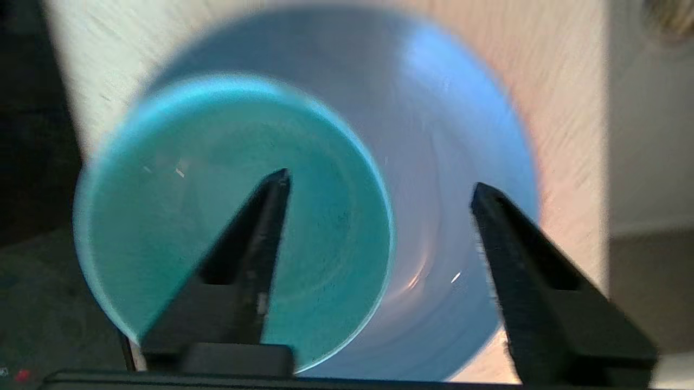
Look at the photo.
Operator: the blue plate at pixel <445, 136> vs point <146, 307>, which is further away
Tell me briefly.
Robot: The blue plate at pixel <445, 136>, by depth.
Operator: For this image, determine the depth of point <429, 249>. Answer in a sentence.
Robot: I'd estimate 7.8in.
Operator: please estimate depth for the small teal bowl at pixel <179, 217>
Answer in a sentence.
Robot: I'd estimate 6.9in.
Operator: Camera-to-point <580, 199> range? Answer in a sentence.
Robot: I'd estimate 8.1in.
Operator: What is the depth value of point <468, 63>? Tell me briefly.
Robot: About 7.1in.
